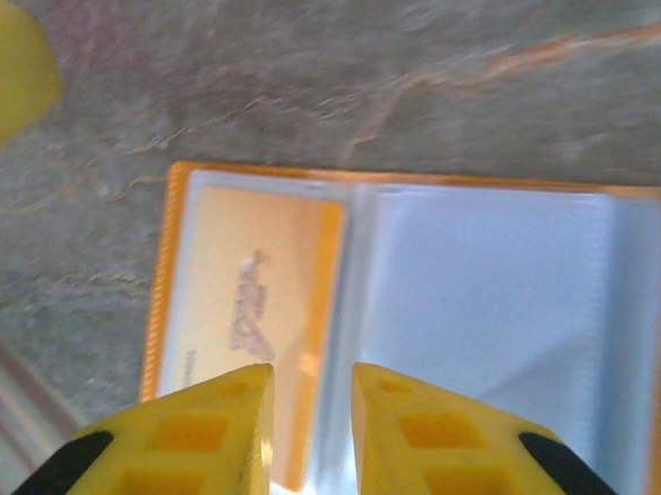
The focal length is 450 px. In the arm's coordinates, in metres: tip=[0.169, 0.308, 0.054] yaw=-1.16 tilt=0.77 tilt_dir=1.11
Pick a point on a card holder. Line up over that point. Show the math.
Card holder: at (492, 289)
Where the gripper would land: (376, 358)
Offset right in the image ≈ 0.030 m
Offset up in the image ≈ 0.020 m
Image right, in the arm's axes = (cos(yaw), sin(yaw)) = (cos(-1.16), sin(-1.16)) = (0.399, -0.917)
Image up, in the arm's axes = (-sin(yaw), cos(yaw)) = (0.917, 0.399)
Move = offset right · image right + offset up · image up = 0.030 · (0.399, -0.917) + 0.020 · (0.917, 0.399) = (0.030, -0.020) m
Target = tip + move = (0.169, 0.308) + (0.030, -0.020) = (0.199, 0.288) m
Length of the move = √(0.030² + (-0.020)²) = 0.036 m
Lined up before moving (within 0.02 m)? 0.036 ≥ 0.02, so no
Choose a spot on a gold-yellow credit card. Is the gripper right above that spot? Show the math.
Gold-yellow credit card: at (253, 296)
Where the gripper would land: (376, 358)
Offset right in the image ≈ -0.042 m
Offset up in the image ≈ 0.015 m
Image right, in the arm's axes = (cos(yaw), sin(yaw)) = (cos(-1.16), sin(-1.16)) = (0.399, -0.917)
Image up, in the arm's axes = (-sin(yaw), cos(yaw)) = (0.917, 0.399)
Move = offset right · image right + offset up · image up = -0.042 · (0.399, -0.917) + 0.015 · (0.917, 0.399) = (-0.003, 0.044) m
Target = tip + move = (0.169, 0.308) + (-0.003, 0.044) = (0.166, 0.352) m
Length of the move = √((-0.003)² + 0.044²) = 0.044 m
Lined up (within 0.02 m)? 0.044 ≥ 0.02, so no
